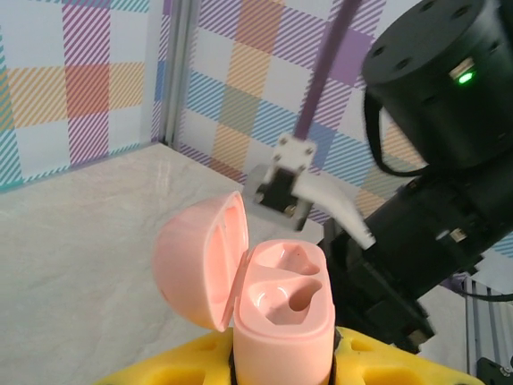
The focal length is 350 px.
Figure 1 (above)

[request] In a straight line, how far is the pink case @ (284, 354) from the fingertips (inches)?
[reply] 1.3 inches
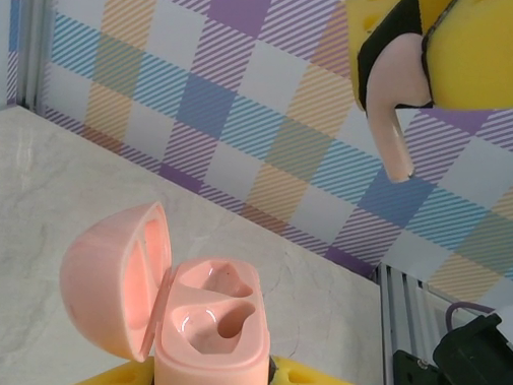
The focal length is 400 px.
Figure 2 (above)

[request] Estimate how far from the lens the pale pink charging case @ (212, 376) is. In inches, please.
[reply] 2.4 inches
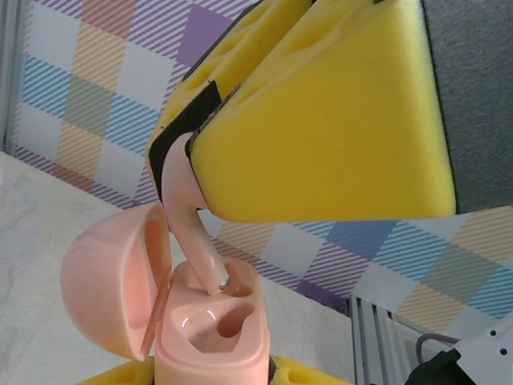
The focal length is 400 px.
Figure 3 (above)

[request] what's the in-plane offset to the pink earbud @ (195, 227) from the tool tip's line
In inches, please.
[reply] left by 0.1 inches / up by 1.5 inches
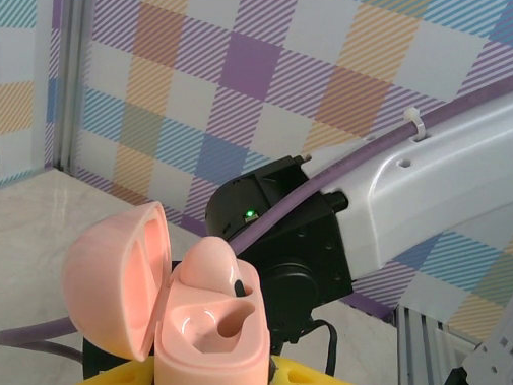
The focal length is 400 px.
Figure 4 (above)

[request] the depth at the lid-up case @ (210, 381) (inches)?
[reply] 2.5 inches
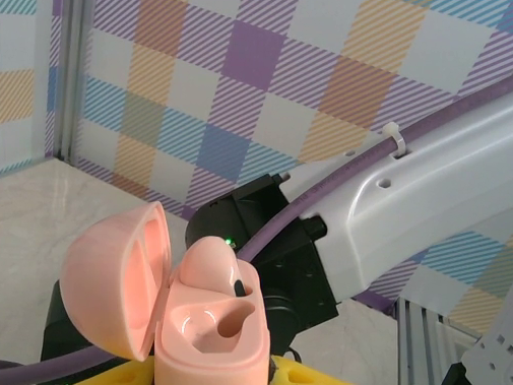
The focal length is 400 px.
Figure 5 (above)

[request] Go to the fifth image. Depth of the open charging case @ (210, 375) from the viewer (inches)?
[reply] 2.5 inches
